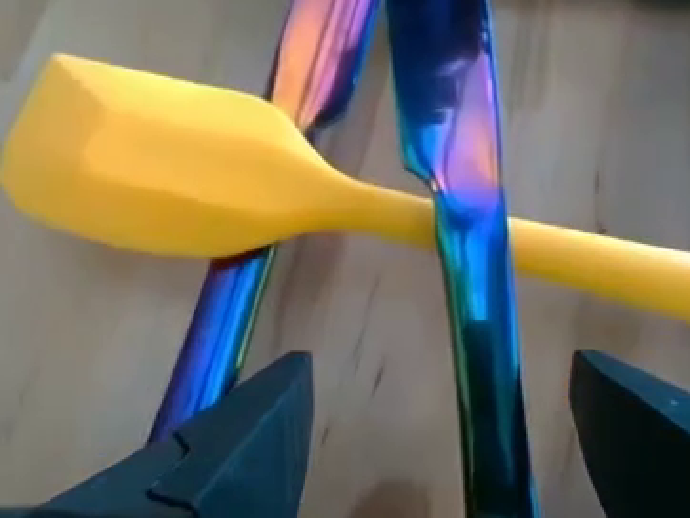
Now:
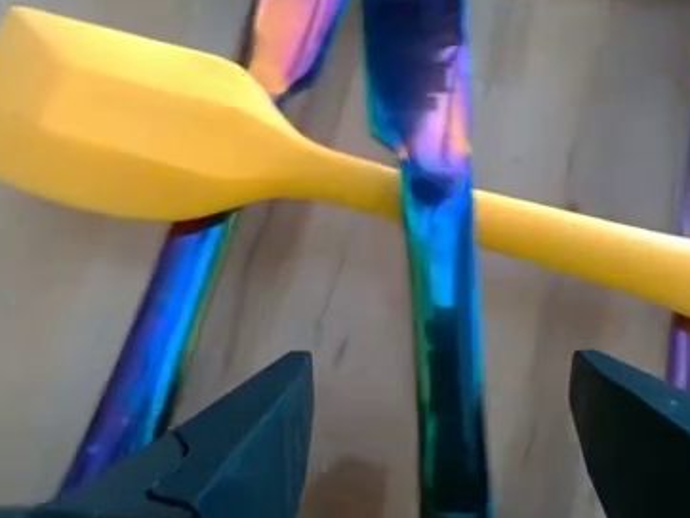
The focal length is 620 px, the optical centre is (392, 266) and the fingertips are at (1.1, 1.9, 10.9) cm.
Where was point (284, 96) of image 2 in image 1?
[314, 130]
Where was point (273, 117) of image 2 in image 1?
[305, 151]
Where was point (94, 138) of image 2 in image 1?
[135, 180]
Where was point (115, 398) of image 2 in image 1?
[162, 430]
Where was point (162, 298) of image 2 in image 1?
[204, 332]
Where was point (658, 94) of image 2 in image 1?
[681, 116]
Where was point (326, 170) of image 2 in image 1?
[360, 202]
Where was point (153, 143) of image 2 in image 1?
[192, 183]
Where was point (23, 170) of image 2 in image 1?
[66, 213]
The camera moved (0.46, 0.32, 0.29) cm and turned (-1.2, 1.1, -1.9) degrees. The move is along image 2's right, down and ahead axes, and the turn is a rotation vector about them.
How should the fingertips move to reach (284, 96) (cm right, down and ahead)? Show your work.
Match in image 1: (314, 130)
Lens distortion: small
With the camera's turn undone = (314, 130) rotated by (1.2, -1.1, 1.9) degrees = (306, 113)
Shift in x = 306 - 284 = 22 px
Pixels from centre = 306 - 392 = -86 px
Depth = (focal length * move right - pixels from centre * move ahead) / shift = (620 * 0.46 - (-86) * 0.29) / 22 = (285.2 - (-24.94)) / 22 = 310.14 / 22 = 14.1 cm
Right of the camera = (x - centre x) * depth / focal length = (284 - 392) * 14.1 / 620 = -2.5 cm
Down from the camera = (y - centre y) * depth / focal length = (96 - 266) * 14.1 / 620 = -3.9 cm
Offset = (right, down, depth) - fingertips = (-2.5, -3.9, 14.1) - (1.1, 1.9, 10.9) = (-3.6, -5.8, 3.2) cm
If I closed now, would that point be between the fingertips? no
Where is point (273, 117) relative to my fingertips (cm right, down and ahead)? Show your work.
Match in image 1: (305, 151)
Lens distortion: small
With the camera's turn undone = (305, 151) rotated by (1.2, -1.1, 1.9) degrees = (297, 134)
Shift in x = 297 - 273 = 24 px
Pixels from centre = 297 - 392 = -95 px
Depth = (focal length * move right - pixels from centre * move ahead) / shift = (620 * 0.46 - (-95) * 0.29) / 24 = (285.2 - (-27.55)) / 24 = 312.75 / 24 = 13.0 cm
Right of the camera = (x - centre x) * depth / focal length = (273 - 392) * 13.0 / 620 = -2.5 cm
Down from the camera = (y - centre y) * depth / focal length = (117 - 266) * 13.0 / 620 = -3.1 cm
Offset = (right, down, depth) - fingertips = (-2.5, -3.1, 13.0) - (1.1, 1.9, 10.9) = (-3.6, -5.0, 2.1) cm
If I closed now, would that point be between the fingertips? no
